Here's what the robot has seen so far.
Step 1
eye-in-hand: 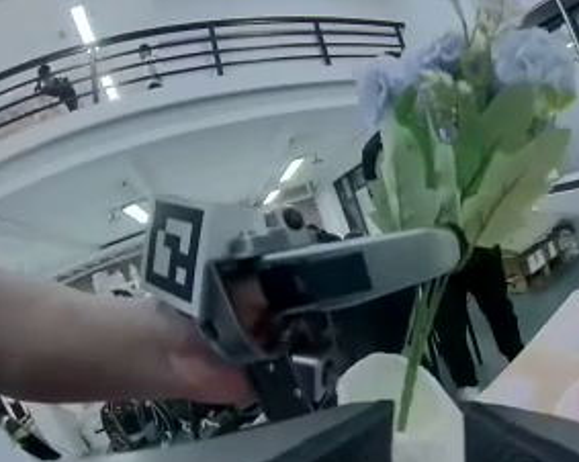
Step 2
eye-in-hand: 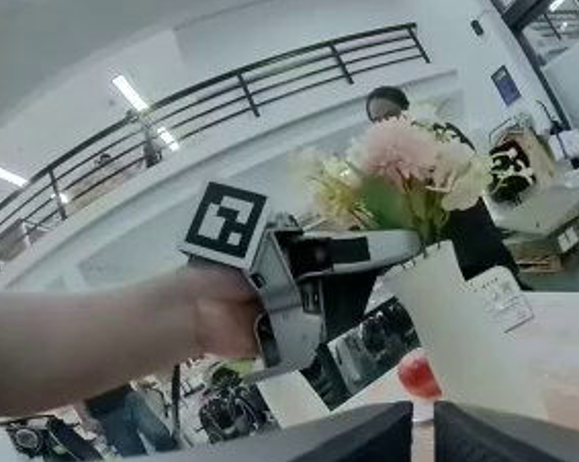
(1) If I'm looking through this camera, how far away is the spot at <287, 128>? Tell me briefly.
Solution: Somewhere near 3.68 meters.
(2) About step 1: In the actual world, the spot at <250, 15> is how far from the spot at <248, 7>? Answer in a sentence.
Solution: They're about 0.14 meters apart.
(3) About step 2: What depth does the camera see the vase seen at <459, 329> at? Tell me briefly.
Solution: Roughly 0.24 meters.
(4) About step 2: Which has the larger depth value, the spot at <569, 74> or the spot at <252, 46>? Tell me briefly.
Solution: The spot at <252, 46>, I'd say.
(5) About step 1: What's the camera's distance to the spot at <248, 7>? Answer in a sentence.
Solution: It's roughly 3.64 meters from the lens.
